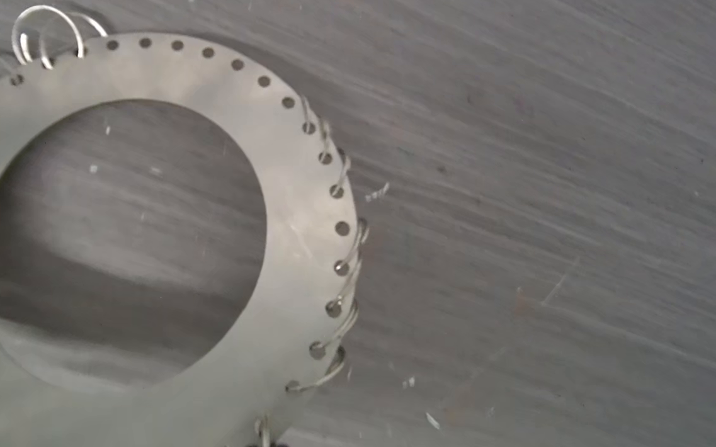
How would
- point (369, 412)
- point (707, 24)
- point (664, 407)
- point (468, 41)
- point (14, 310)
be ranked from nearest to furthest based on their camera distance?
point (14, 310)
point (369, 412)
point (468, 41)
point (664, 407)
point (707, 24)

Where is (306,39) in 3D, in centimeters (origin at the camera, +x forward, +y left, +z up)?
(17.1, 2.3, 7.0)

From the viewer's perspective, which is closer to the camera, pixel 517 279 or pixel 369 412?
pixel 369 412

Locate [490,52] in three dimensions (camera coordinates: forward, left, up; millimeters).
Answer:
(206, -55, 71)

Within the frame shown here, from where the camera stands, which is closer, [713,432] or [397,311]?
[397,311]

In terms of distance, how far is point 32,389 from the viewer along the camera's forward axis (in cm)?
10.8

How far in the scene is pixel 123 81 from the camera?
137 mm

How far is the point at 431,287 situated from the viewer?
18.5 centimetres

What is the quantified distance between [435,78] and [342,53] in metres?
0.043

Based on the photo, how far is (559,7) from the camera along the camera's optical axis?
22.3cm

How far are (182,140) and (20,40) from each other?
6.4 cm

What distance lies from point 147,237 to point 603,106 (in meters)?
0.214

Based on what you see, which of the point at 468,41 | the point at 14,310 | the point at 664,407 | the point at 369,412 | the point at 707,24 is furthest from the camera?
the point at 707,24

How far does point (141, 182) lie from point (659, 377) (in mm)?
242

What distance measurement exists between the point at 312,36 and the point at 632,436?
217mm

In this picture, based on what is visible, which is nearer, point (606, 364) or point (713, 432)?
point (606, 364)

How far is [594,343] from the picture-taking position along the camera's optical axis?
0.706 ft

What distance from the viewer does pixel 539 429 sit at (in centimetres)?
20.0

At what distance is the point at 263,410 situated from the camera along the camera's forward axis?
4.96 inches

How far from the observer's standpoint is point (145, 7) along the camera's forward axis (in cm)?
14.6

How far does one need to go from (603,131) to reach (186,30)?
19.3cm

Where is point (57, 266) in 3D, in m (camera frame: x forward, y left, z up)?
(0.128, 0.104, -0.014)

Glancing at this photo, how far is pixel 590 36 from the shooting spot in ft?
0.750
